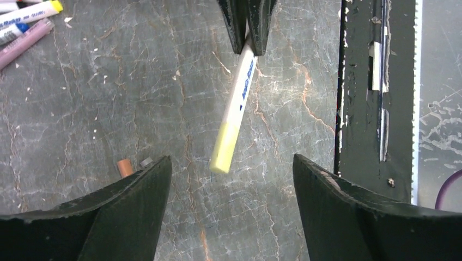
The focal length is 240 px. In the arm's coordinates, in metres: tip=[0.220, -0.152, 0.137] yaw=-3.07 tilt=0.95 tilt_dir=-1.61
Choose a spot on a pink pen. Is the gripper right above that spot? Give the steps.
Pink pen: pixel (43, 25)
Where the gripper would land: (231, 160)
Error right in the picture ~ -0.177 m
Error up in the picture ~ 0.135 m
Picture right, in the arm's axes = (cos(yaw), sin(yaw)) = (cos(-3.07), sin(-3.07)) = (-0.997, -0.072)
Picture up, in the arm's axes = (-sin(yaw), cos(yaw)) = (0.072, -0.997)
Move = error right * picture right + error up * picture up = -0.177 * (-0.997, -0.072) + 0.135 * (0.072, -0.997) = (0.186, -0.122) m
Goal = tip + move = (0.220, -0.152) + (0.186, -0.122) = (0.406, -0.274) m
Length of the move = sqrt(0.186**2 + (-0.122)**2) = 0.222 m
Lined up (within 0.02 m)? 0.222 >= 0.02, so no
